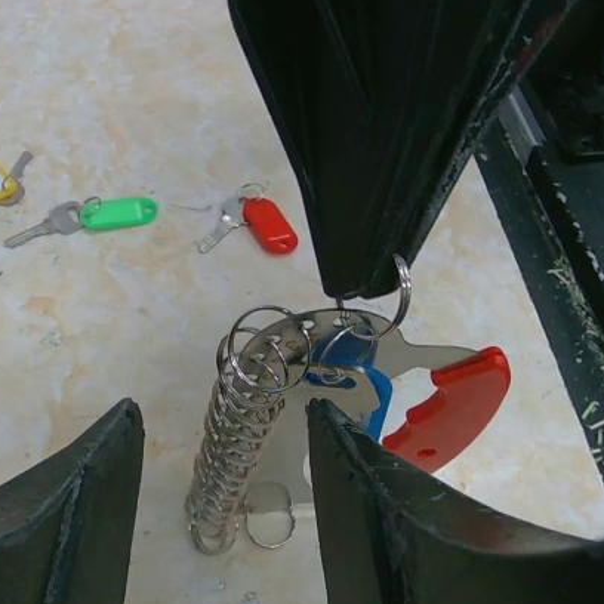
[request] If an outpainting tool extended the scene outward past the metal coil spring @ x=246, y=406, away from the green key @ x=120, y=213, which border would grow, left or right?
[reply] Right.
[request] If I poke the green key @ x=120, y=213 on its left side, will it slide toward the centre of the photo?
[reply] Yes.
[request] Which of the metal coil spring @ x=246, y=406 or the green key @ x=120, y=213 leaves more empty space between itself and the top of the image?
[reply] The metal coil spring.
